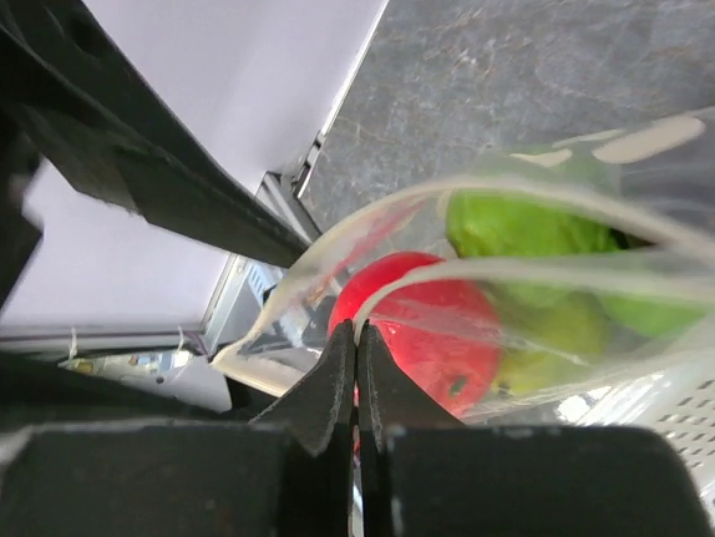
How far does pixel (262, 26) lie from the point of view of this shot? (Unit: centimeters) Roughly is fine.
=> Its depth is about 51 centimeters.
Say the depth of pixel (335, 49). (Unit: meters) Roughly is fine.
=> Depth: 0.56 meters.
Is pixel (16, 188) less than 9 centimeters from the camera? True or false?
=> False
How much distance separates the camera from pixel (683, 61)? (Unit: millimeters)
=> 273 millimeters or so.
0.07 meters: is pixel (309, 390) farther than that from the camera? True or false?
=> True
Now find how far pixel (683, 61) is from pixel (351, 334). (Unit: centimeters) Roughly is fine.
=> Best guess: 27 centimeters.
